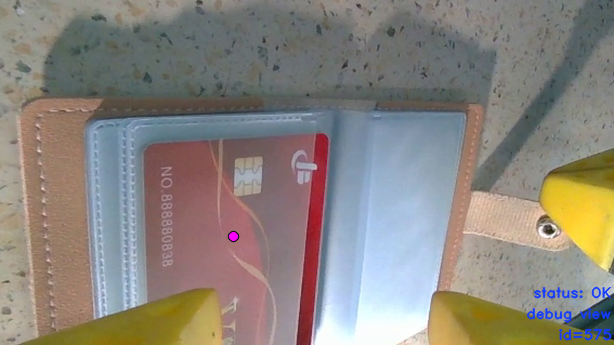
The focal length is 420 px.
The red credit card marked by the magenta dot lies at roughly 4.6 in from the camera.
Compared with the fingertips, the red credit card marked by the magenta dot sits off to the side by 1.0 in to the left.
